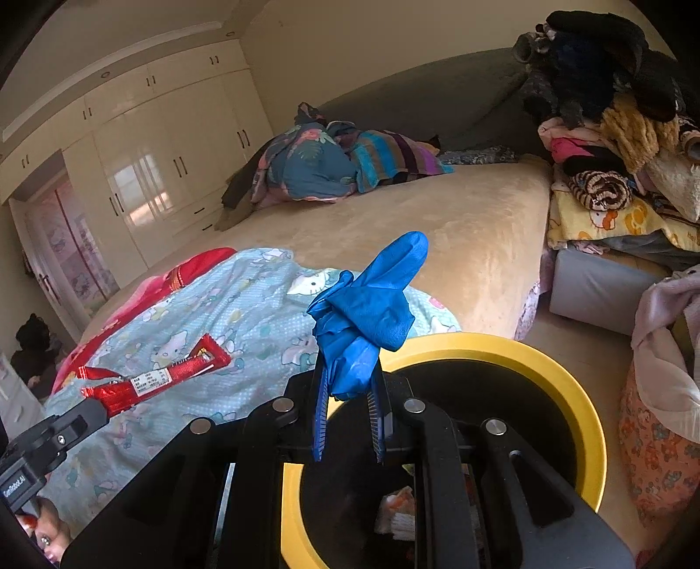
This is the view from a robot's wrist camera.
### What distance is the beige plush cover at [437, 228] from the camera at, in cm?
56.3 cm.

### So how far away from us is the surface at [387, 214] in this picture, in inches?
29.4 in.

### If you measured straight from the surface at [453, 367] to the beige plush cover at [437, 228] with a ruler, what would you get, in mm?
390 mm.

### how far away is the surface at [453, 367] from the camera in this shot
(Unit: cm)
24.8 cm.

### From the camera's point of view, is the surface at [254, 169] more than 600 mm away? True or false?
True.

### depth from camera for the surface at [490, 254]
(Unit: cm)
45.7 cm.

